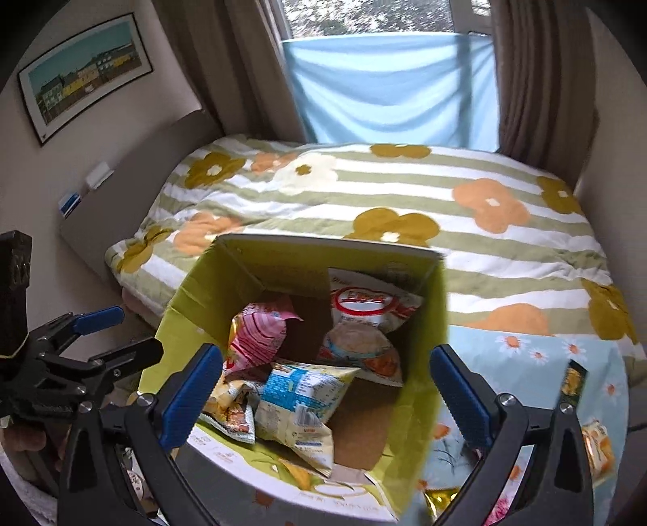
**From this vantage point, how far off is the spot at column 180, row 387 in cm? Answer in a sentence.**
The distance between the lens and the spot at column 180, row 387 is 7.4 cm.

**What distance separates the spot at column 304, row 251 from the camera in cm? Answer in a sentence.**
Looking through the camera, the spot at column 304, row 251 is about 28.8 cm away.

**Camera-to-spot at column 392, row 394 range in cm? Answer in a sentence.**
The distance between the lens and the spot at column 392, row 394 is 25.9 cm.

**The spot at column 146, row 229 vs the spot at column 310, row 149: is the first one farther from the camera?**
No

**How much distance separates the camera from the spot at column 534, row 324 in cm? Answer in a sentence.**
The camera sees the spot at column 534, row 324 at a depth of 37.5 cm.

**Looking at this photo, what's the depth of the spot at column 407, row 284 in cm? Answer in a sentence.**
Along the camera's viewing axis, the spot at column 407, row 284 is 26.1 cm out.

